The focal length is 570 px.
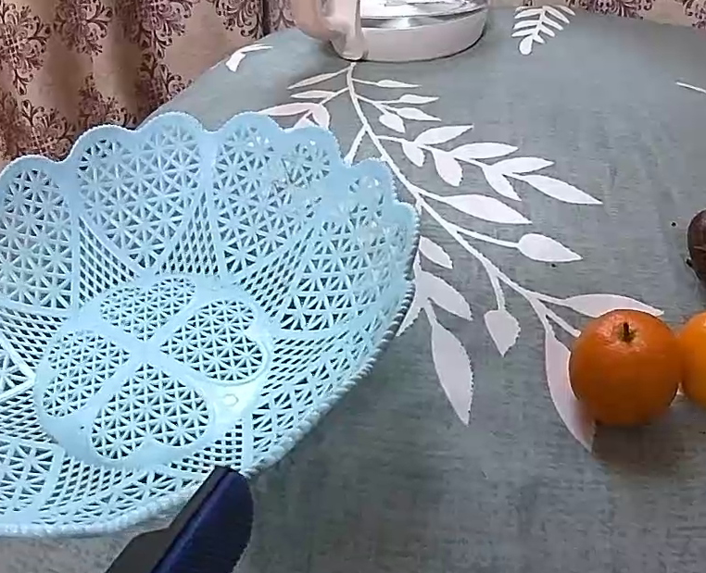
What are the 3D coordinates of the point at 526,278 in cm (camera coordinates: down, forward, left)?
(-0.4, 23.8, -7.5)

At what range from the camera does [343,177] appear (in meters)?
0.239

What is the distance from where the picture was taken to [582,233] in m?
0.257

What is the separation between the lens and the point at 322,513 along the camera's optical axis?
0.167m

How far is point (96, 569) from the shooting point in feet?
0.518

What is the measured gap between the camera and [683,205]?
26.5 centimetres

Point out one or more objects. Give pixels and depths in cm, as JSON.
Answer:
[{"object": "blue basket", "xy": [22, 475], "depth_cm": 16.4}]

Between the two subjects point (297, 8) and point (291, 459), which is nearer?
point (291, 459)

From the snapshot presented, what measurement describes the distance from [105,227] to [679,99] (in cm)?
38.8

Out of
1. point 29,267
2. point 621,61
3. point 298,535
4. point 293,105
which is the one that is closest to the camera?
point 298,535

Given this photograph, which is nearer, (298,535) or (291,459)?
(298,535)

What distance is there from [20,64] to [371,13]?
555 millimetres

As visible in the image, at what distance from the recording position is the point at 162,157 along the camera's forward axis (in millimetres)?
271

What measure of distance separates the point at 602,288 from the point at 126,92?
0.715 m

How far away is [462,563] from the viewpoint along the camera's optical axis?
0.489ft

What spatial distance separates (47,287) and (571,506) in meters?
0.238

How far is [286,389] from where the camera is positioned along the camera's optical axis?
198 millimetres

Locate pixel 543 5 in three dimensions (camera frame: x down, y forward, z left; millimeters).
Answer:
(-315, 550, -194)
